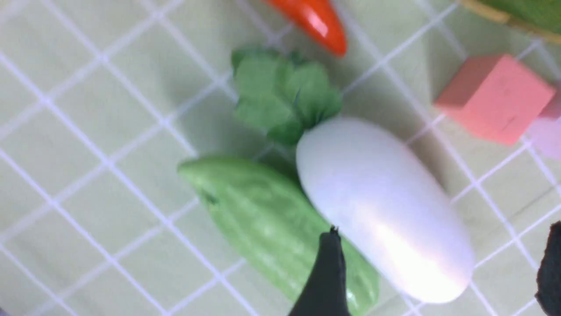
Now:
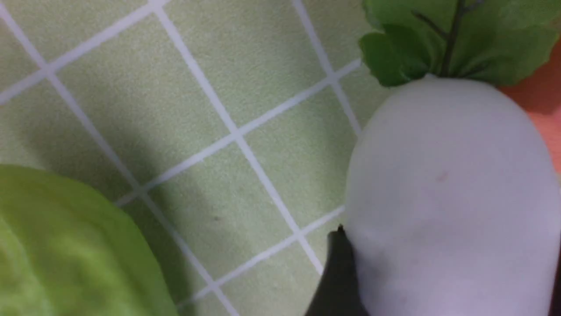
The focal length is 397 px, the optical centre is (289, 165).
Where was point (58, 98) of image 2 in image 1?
[165, 127]
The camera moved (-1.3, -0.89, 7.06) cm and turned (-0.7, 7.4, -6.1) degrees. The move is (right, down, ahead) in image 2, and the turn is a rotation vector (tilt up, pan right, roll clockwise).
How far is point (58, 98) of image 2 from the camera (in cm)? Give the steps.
Match in image 1: (165, 127)
Lens distortion: small
With the camera's turn undone = (165, 127) rotated by (0.7, -7.4, 6.1) degrees = (111, 104)
Shift in x = 111 − 58 = 53 px
Pixels from centre = 111 − 289 = -178 px
Depth = (focal length × move right − pixels from centre × move ahead) / shift = (397 × (-1.3) − (-178) × 7.06) / 53 = (-516.1 − (-1256.68)) / 53 = 740.58 / 53 = 14.0 cm
